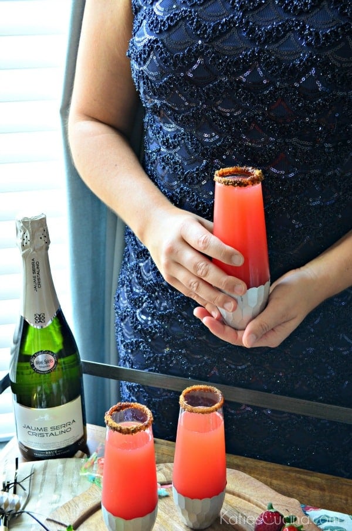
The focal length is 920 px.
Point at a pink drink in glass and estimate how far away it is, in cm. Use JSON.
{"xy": [129, 465], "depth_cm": 94.9}
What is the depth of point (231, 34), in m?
1.042
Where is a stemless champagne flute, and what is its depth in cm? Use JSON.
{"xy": [243, 238], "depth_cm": 98.8}
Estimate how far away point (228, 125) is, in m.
1.086
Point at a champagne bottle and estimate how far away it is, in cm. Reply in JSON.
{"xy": [44, 358], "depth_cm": 112.0}
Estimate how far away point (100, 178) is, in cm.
119.2
